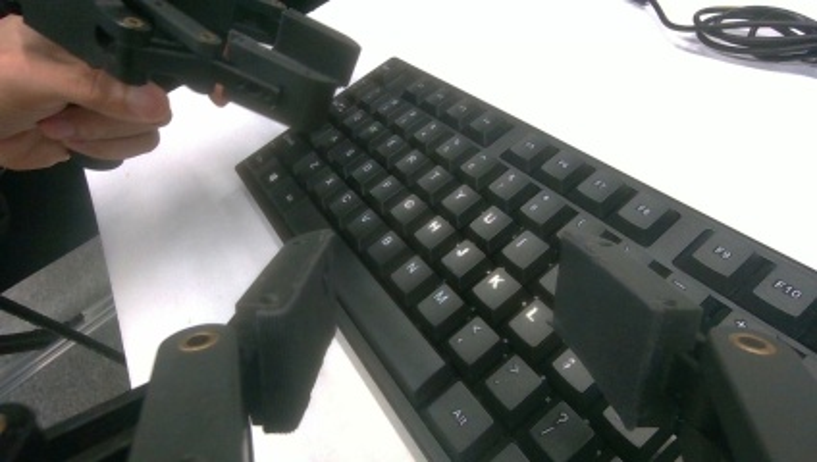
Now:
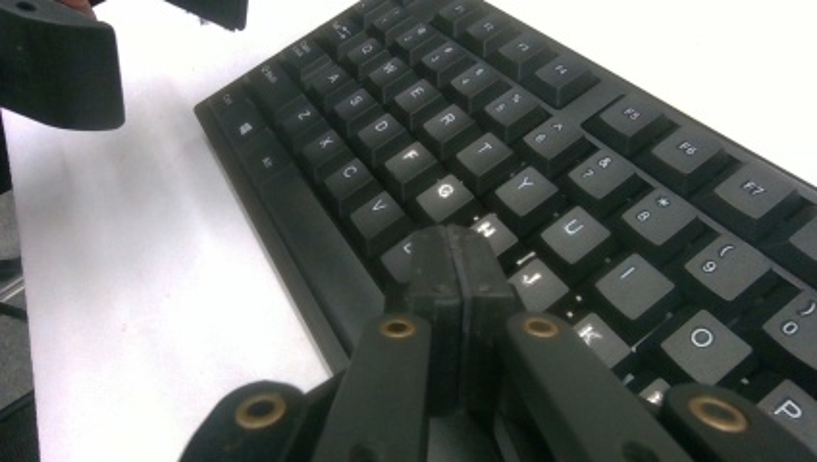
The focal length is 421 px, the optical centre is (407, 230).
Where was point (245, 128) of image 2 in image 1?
[273, 176]
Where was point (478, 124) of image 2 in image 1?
[432, 160]
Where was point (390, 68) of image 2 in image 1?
[373, 128]
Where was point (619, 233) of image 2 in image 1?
[518, 219]
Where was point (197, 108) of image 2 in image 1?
[237, 167]
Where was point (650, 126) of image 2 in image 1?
[542, 152]
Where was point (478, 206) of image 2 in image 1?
[431, 212]
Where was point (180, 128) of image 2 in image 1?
[223, 182]
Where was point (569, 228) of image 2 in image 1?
[487, 219]
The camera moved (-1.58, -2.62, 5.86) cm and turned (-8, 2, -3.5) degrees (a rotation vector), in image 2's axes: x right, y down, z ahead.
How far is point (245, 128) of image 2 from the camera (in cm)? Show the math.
Same point in image 1: (273, 176)
Lens distortion: small
With the camera's turn undone = (273, 176) rotated by (8, -2, 3.5) degrees = (258, 105)
Disparity in y = 105 - 128 = -23 px
Pixels from centre = 105 - 230 = -125 px
Depth = (focal length * move down - pixels from centre * move ahead) / disparity = (421 * (-2.62) - (-125) * 5.86) / (-23) = (-1103.02 - (-732.5)) / (-23) = -370.52 / (-23) = 16.1 cm
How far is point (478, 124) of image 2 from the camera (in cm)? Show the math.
Same point in image 1: (432, 160)
Lens distortion: small
With the camera's turn undone = (432, 160) rotated by (8, -2, 3.5) degrees = (424, 99)
Disparity in x = 424 - 478 = -54 px
Pixels from centre = 424 - 407 = 17 px
Depth = (focal length * move right - pixels from centre * move ahead) / disparity = (421 * (-1.58) - 17 * 5.86) / (-54) = (-665.18 - 99.62) / (-54) = -764.8 / (-54) = 14.2 cm
